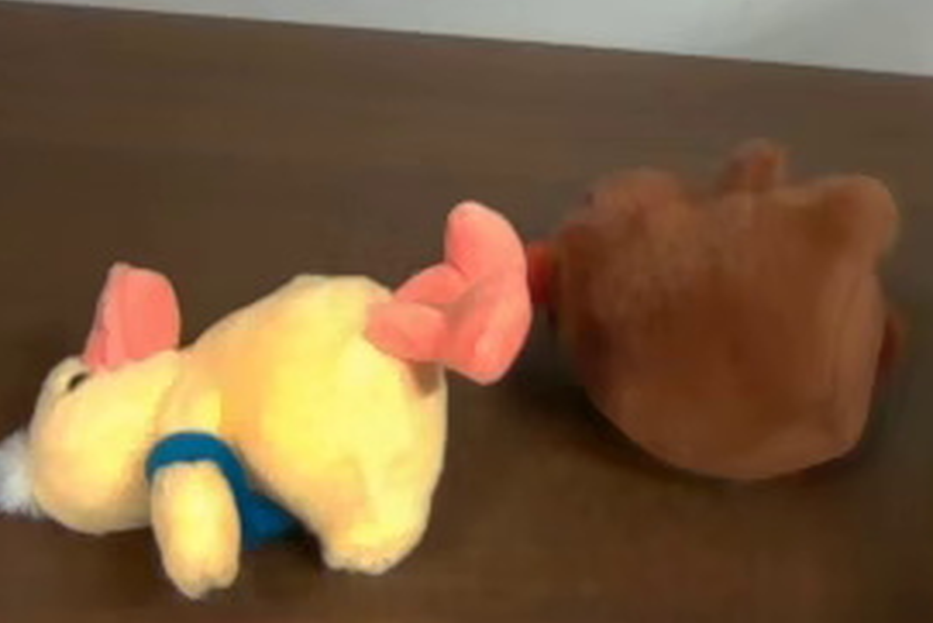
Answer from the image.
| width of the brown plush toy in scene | 3.8 inches |
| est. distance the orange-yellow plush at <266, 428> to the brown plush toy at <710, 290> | 5.2 inches |
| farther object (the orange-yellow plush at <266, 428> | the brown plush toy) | the brown plush toy |
